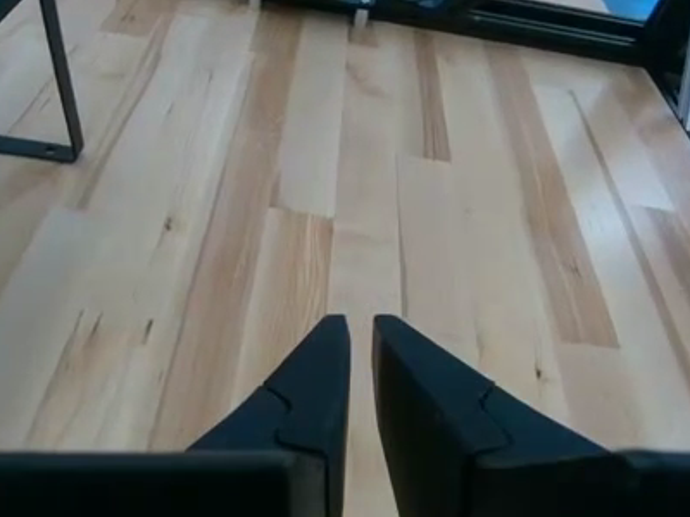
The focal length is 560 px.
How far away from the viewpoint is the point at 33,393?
0.876 ft

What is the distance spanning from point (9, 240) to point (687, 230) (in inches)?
19.06

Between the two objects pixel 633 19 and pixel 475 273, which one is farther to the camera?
pixel 633 19

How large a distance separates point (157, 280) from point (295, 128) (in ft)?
0.602

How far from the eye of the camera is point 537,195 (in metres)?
0.444

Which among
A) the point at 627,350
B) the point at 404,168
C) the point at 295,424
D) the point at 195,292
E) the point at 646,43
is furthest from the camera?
the point at 646,43

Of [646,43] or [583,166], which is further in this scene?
[646,43]

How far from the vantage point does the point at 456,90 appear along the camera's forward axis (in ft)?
1.731

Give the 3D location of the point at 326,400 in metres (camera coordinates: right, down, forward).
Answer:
(-0.002, 0.018, 0.070)

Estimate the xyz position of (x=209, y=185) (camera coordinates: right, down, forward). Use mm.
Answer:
(-95, -52, 386)

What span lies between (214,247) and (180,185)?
6.2 centimetres

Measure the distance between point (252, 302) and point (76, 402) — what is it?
108mm

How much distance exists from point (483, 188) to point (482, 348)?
0.150 metres

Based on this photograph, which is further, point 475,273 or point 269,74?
point 269,74

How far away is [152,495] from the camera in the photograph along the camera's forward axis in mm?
35

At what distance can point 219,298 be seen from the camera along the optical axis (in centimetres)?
32.5

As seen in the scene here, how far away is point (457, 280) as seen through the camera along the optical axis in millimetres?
369

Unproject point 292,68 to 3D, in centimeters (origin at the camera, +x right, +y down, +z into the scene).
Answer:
(-4.9, -17.5, 50.5)

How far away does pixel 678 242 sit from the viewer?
17.13 inches

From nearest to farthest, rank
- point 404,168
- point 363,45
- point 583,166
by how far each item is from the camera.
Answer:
point 404,168
point 583,166
point 363,45

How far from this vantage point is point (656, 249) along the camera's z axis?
16.77 inches

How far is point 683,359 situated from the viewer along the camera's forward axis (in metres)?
0.359

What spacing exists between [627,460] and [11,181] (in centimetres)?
40.4
